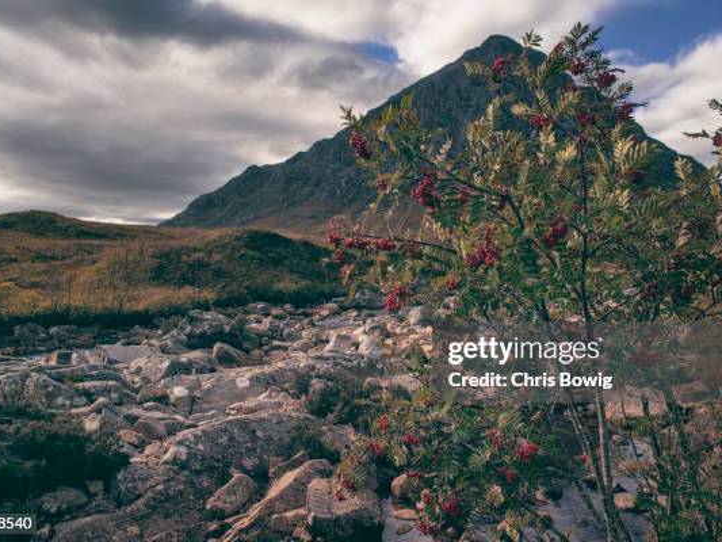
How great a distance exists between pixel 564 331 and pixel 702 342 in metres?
2.42

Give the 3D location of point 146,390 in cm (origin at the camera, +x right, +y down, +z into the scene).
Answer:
(-505, 283, 1139)

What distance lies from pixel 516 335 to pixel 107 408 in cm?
875

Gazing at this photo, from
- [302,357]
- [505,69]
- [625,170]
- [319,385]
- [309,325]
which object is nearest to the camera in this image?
[625,170]

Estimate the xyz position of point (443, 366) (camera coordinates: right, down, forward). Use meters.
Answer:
(0.79, 0.92, 4.67)

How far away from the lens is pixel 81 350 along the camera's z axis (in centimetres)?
1785

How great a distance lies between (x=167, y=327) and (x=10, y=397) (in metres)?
12.7

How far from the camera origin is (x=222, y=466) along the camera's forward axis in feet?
24.3

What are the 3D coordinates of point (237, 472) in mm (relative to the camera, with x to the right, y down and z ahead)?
(-1863, 3041, 7315)

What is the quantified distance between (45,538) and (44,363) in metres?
10.6

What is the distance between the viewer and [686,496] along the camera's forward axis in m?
3.54

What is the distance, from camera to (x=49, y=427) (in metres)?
7.32

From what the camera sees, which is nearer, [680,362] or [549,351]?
[549,351]

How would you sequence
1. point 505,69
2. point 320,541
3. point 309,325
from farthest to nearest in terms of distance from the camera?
point 309,325 > point 320,541 > point 505,69

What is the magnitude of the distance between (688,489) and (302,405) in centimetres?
737

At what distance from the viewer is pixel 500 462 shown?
4345 mm

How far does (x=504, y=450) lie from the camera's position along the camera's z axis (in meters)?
4.54

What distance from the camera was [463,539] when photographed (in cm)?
572

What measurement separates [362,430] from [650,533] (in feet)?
16.0

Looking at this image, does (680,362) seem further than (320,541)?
No

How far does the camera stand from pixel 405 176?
3.45 meters

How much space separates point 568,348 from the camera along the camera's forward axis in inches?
156

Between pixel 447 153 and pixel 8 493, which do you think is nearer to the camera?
pixel 447 153
